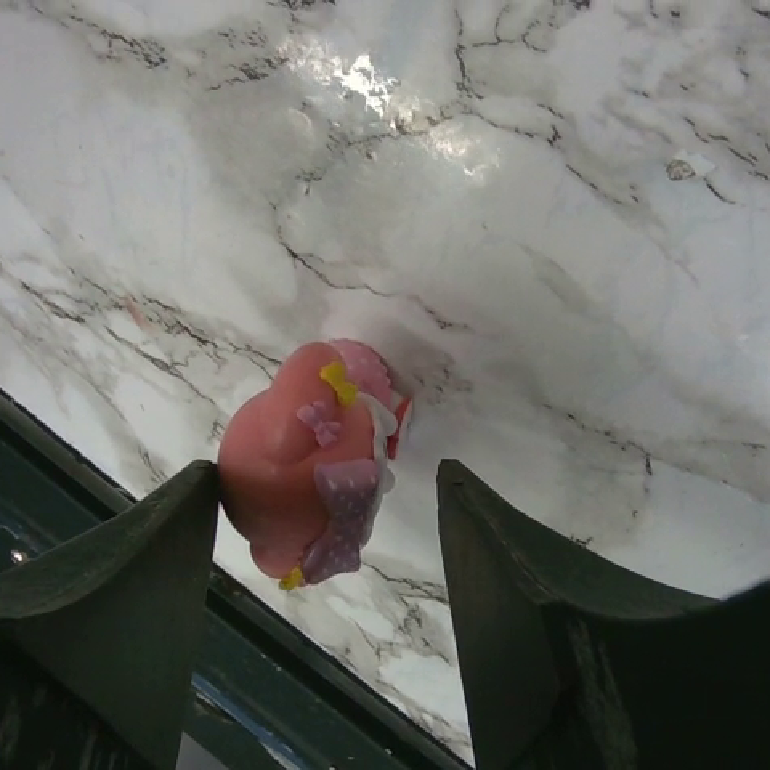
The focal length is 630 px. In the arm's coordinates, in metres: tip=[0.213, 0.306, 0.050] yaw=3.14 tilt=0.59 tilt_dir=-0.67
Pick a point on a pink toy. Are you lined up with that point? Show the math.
Pink toy: at (307, 449)
Where the gripper would land: (326, 471)
Offset right in the picture ~ 0.004 m
Offset up in the picture ~ 0.016 m
Picture right, in the arm's axes = (cos(yaw), sin(yaw)) = (cos(3.14), sin(3.14)) = (-1.000, 0.002)
Picture up, in the arm's axes = (-sin(yaw), cos(yaw)) = (-0.002, -1.000)
Move = offset right * picture right + offset up * picture up = 0.004 * (-1.000, 0.002) + 0.016 * (-0.002, -1.000) = (-0.004, -0.016) m
Goal = tip + move = (0.213, 0.306) + (-0.004, -0.016) = (0.209, 0.290) m
Distance to move = sqrt((-0.004)**2 + (-0.016)**2) = 0.016 m
Lined up (within 0.02 m)? 0.016 < 0.02, so yes
